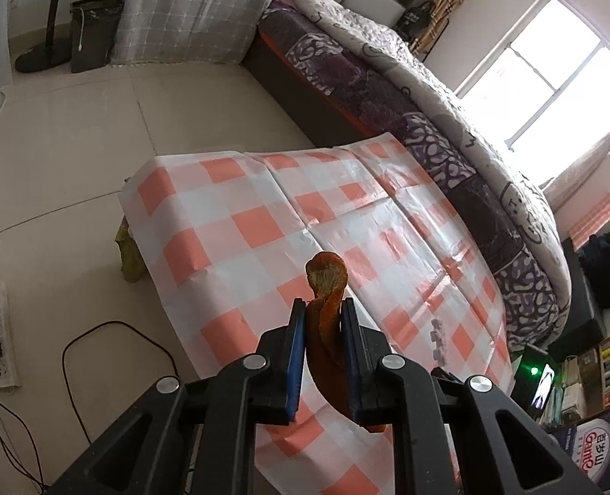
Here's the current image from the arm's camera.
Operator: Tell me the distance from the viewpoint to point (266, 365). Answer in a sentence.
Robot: Relative to the camera, point (266, 365) sits at a depth of 7.5 cm.
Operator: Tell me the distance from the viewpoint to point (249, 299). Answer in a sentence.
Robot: Relative to the camera, point (249, 299) sits at a depth of 31.4 cm.
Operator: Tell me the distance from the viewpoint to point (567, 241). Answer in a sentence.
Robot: Relative to the camera, point (567, 241) sits at a depth of 171.0 cm.
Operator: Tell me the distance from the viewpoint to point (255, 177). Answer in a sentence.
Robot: Relative to the camera, point (255, 177) sits at a depth of 41.7 cm.
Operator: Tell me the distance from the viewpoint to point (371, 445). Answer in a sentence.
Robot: Relative to the camera, point (371, 445) sits at a depth of 27.1 cm.
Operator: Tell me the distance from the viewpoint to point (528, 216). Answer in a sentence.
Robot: Relative to the camera, point (528, 216) sits at a depth of 66.4 cm.
